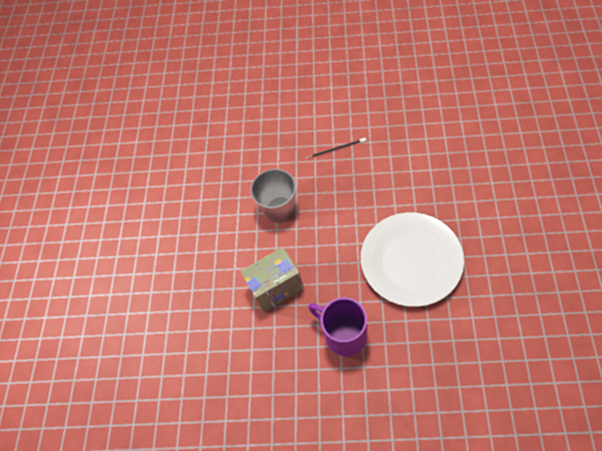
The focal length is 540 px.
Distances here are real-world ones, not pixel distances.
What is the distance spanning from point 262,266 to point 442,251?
35.2 centimetres

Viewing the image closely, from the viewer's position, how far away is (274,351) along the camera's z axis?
99.8 centimetres

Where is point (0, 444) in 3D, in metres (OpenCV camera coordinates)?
(-0.530, 0.389, 0.983)

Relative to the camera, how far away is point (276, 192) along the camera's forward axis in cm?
113.1

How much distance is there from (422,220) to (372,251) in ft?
0.399

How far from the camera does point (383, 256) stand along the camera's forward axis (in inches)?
41.49

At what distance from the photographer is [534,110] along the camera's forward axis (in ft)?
3.858

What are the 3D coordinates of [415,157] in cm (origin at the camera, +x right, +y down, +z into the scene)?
(24.9, -14.8, 115.6)

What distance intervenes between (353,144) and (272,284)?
0.395 metres

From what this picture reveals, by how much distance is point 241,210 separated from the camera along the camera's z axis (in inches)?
45.11

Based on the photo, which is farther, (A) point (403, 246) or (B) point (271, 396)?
(A) point (403, 246)

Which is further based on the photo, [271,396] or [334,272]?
[334,272]

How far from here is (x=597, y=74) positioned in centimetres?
120.1

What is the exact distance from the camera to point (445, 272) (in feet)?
3.337

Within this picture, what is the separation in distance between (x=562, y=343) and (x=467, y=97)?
0.584 metres

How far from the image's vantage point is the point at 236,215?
1142mm
